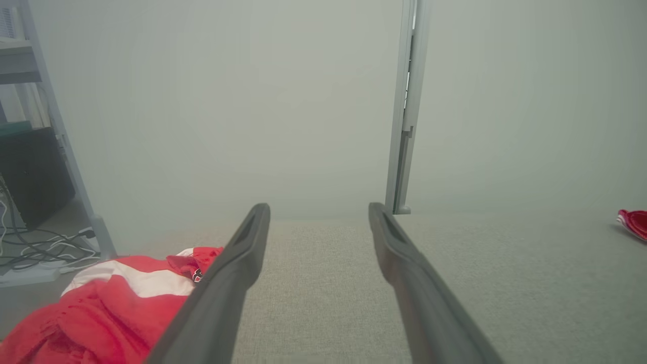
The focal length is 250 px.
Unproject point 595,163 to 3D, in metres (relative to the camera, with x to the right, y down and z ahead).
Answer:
(0.879, -0.104, 0.762)

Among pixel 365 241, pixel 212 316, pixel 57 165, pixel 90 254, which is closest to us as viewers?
pixel 212 316

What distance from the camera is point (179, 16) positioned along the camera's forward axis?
584 millimetres

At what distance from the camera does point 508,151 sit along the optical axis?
75.0cm

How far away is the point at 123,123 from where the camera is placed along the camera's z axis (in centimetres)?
67.4

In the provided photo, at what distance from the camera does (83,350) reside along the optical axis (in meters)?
0.193

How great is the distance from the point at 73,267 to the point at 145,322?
1.103 m

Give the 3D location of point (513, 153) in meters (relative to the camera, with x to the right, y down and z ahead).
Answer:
(0.582, -0.128, 0.752)

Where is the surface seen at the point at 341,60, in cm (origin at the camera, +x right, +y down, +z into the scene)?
(4.5, -35.1, 64.0)

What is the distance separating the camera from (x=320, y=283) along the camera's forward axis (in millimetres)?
303

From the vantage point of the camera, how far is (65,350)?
0.193 m

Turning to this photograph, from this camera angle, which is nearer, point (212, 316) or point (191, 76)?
point (212, 316)

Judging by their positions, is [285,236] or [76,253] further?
[76,253]

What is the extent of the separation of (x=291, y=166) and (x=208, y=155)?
24.4cm

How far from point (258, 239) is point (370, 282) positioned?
25.1 cm

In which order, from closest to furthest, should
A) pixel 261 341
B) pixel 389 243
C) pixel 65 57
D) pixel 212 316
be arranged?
pixel 212 316 < pixel 389 243 < pixel 261 341 < pixel 65 57

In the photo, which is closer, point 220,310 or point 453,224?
point 220,310

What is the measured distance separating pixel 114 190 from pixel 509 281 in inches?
39.25

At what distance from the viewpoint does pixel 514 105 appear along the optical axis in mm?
697

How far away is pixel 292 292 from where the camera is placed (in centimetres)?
29.0

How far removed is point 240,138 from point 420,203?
23.42 inches

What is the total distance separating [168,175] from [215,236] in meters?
0.438

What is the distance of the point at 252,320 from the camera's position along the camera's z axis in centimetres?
25.6
